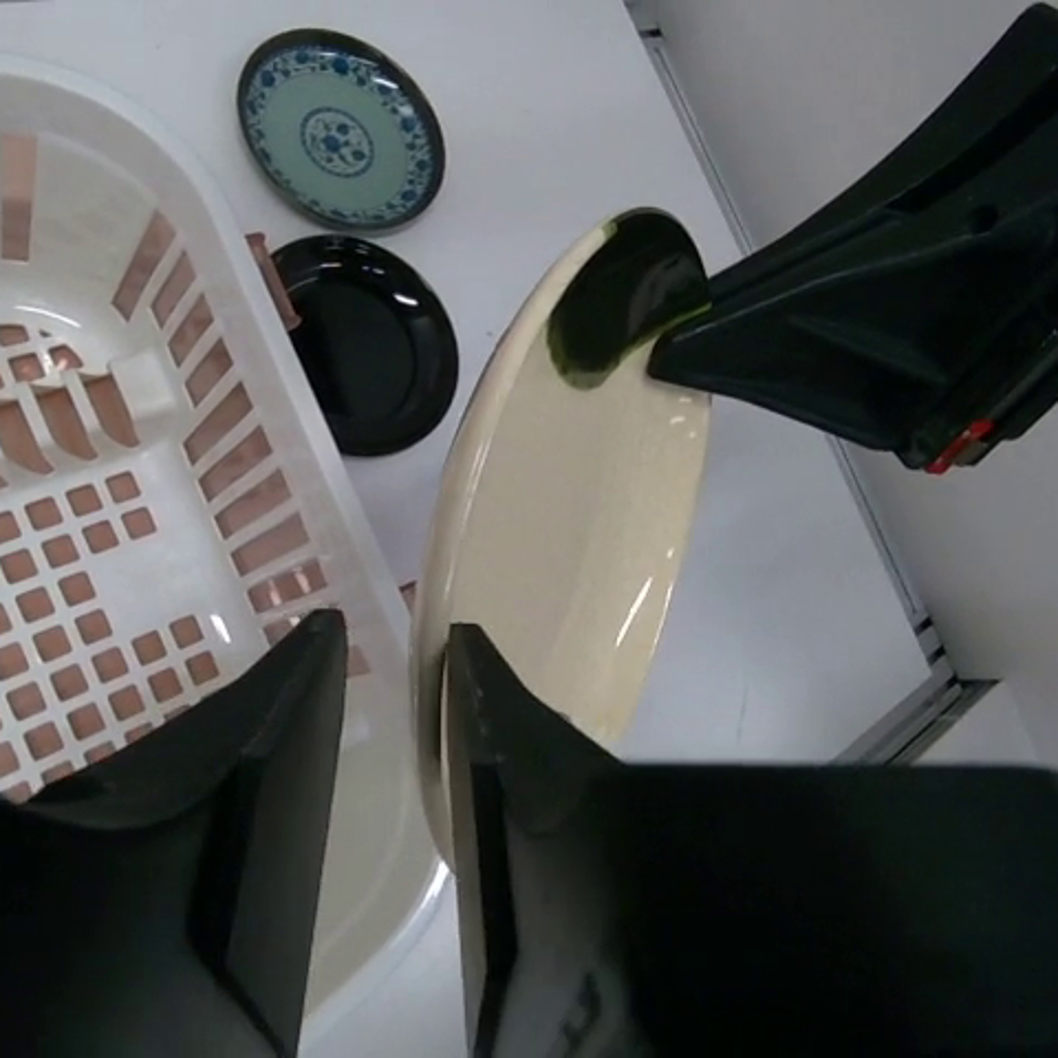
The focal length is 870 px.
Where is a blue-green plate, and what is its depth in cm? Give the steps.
Pixel: (340, 126)
Opposite edges: (257, 48), (419, 210)
Size in pixels = sqrt((419 - 257)**2 + (210 - 48)**2) = 229 px
Physical size ~ 14.9 cm
Depth = focal length * physical size / size in pixels = 870 * 14.9 / 229 = 56.6 cm
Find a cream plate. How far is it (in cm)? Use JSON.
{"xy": [569, 490], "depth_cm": 20.7}
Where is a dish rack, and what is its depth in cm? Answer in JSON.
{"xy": [36, 490], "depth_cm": 45.7}
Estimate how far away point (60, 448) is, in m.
0.44
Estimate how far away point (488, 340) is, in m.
0.62
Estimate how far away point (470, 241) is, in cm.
63.3
